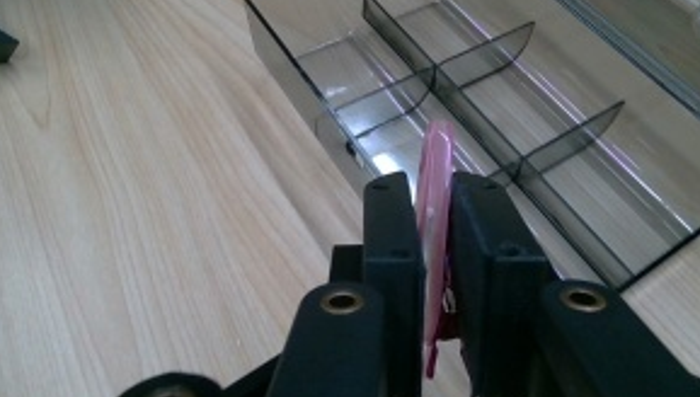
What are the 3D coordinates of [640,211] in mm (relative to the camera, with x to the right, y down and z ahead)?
(126, 6, 219)

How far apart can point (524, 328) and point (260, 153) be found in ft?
0.594

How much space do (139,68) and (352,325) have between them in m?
0.240

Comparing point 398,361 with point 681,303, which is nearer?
point 398,361

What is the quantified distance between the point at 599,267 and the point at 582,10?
11.1cm

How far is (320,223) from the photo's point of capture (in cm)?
22.0

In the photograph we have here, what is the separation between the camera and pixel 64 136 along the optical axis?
244mm

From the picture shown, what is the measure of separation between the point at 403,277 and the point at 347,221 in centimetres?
14.7

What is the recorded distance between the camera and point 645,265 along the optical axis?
0.208 m

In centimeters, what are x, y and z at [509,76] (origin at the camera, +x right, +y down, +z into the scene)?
(8.1, -6.2, 26.0)

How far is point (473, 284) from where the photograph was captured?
3.10 inches

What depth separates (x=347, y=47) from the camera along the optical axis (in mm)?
272

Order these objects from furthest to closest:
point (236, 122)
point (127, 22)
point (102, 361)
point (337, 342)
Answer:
point (127, 22)
point (236, 122)
point (102, 361)
point (337, 342)

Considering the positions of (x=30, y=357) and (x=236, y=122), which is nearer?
(x=30, y=357)

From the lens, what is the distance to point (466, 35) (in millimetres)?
278

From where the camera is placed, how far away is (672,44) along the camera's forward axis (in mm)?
277

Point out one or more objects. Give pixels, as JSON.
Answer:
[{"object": "smoky clear compartment box", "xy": [526, 95]}]

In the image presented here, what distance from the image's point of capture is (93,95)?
0.257 meters
